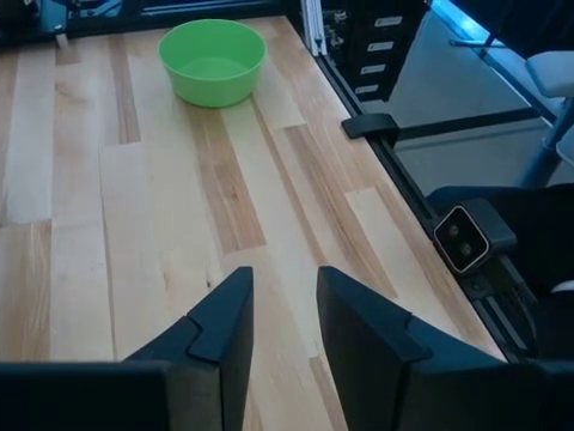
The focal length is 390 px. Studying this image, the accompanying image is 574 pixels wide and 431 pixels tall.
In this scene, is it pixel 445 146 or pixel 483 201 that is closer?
pixel 483 201

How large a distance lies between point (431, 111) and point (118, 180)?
1.716m

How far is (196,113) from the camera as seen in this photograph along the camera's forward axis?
0.423 metres

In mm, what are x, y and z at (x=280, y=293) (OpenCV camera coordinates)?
(-6, 62, 308)

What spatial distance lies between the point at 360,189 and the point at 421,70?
6.153 feet

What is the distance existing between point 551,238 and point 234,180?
0.532 m

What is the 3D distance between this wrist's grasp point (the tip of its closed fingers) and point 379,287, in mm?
227

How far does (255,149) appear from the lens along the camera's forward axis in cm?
39.9

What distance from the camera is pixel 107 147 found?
37.9cm

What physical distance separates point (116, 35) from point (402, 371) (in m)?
0.571

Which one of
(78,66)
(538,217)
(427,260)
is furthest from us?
(538,217)

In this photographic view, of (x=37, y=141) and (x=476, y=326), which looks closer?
(x=476, y=326)

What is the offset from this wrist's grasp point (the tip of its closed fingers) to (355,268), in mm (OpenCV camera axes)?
(56, 24, 219)

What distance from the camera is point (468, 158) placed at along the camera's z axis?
1.651m

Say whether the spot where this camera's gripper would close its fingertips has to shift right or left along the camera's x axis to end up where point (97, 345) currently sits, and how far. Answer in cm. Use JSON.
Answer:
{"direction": "left", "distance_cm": 13.7}

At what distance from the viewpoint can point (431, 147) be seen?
5.461 ft

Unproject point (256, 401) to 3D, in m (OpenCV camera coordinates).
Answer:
(-0.021, 0.126, 0.260)

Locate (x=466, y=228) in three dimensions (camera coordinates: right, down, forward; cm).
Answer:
(13.7, 1.0, 31.0)

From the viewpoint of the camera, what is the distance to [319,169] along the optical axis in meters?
0.392

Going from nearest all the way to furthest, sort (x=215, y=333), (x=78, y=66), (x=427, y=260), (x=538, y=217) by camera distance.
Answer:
(x=215, y=333) < (x=427, y=260) < (x=78, y=66) < (x=538, y=217)

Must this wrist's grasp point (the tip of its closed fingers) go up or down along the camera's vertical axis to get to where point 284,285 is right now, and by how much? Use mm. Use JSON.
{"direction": "down", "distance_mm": 36}

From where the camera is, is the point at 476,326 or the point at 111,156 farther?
the point at 111,156

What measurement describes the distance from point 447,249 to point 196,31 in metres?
0.364

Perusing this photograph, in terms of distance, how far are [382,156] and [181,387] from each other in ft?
1.305

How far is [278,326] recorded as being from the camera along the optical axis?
0.293 metres

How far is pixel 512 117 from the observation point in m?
1.842

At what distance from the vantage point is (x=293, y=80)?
0.474m
